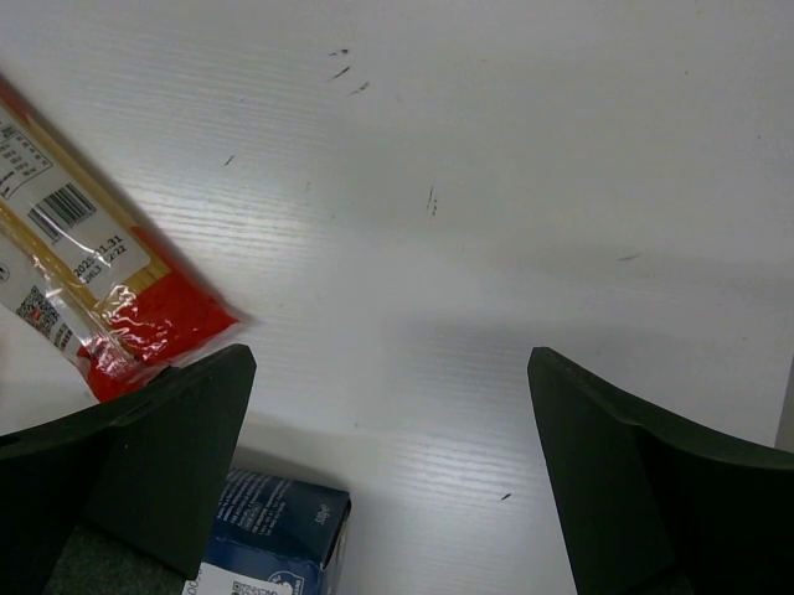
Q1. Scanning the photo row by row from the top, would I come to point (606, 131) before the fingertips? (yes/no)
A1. Yes.

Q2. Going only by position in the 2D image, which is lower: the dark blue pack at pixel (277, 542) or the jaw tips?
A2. The dark blue pack at pixel (277, 542).

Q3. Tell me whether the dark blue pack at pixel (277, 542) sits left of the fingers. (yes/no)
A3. Yes.

